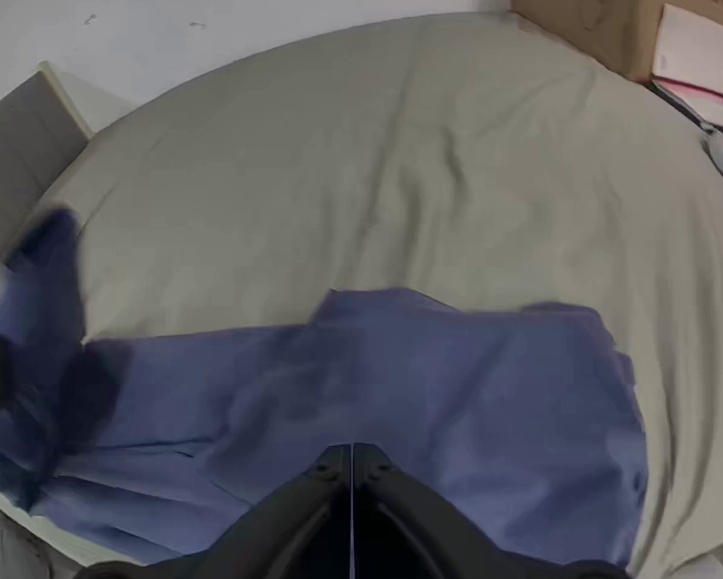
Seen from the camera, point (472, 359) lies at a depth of 17.7 cm.
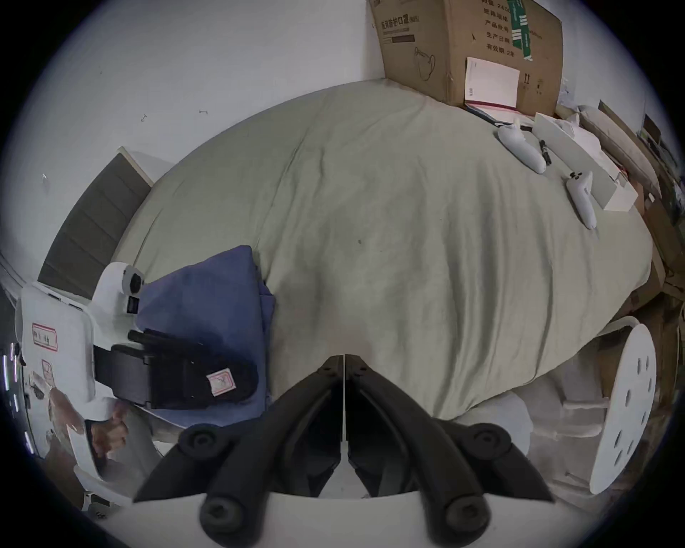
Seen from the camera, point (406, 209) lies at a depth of 21.7 cm.
